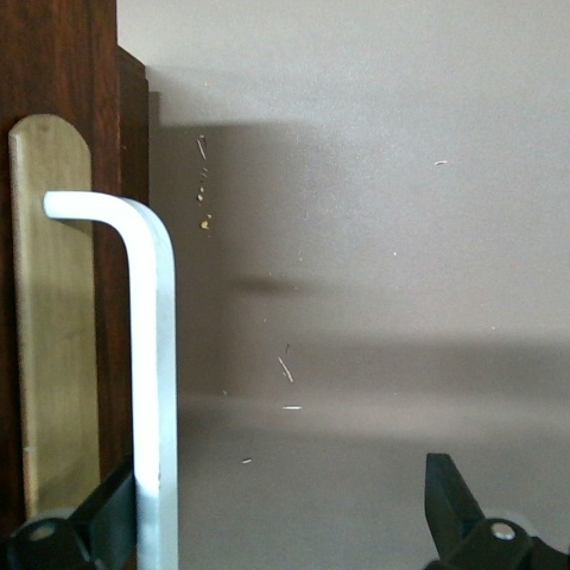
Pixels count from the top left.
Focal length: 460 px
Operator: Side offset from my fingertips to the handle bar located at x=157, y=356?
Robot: 33 millimetres to the left
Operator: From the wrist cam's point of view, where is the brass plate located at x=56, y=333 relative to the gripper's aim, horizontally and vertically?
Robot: 70 millimetres to the left; 51 millimetres up
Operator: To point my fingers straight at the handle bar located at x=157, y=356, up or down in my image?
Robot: up
